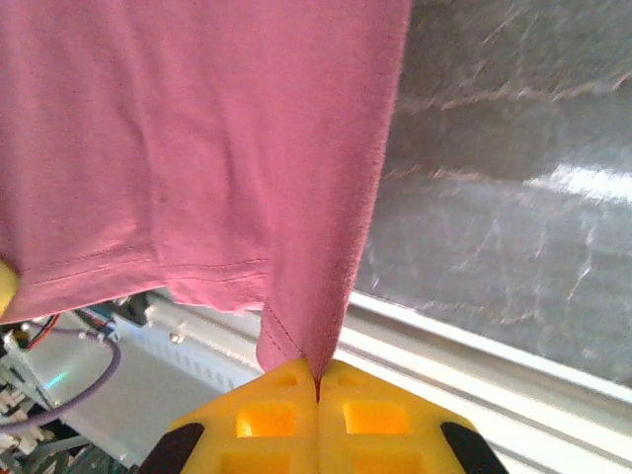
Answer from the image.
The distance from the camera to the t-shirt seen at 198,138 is 5.8 inches.
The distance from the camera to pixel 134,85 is 5.8 inches.
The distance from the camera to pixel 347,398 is 2.8 inches.
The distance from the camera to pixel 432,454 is 2.2 inches.
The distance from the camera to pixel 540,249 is 5.0 inches.
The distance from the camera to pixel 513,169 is 4.7 inches.
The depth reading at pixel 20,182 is 6.0 inches.
